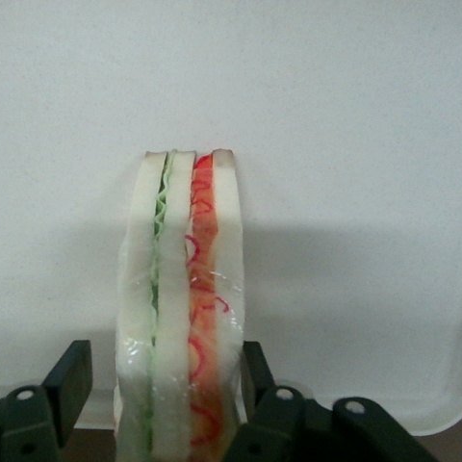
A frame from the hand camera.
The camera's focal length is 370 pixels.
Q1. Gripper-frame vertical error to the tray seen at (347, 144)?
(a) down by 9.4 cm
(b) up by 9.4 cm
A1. b

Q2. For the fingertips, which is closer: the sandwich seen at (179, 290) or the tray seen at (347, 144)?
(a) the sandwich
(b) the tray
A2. a

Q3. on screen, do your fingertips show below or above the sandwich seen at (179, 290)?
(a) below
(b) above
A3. a

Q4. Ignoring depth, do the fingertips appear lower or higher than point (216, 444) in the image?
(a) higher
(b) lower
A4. a

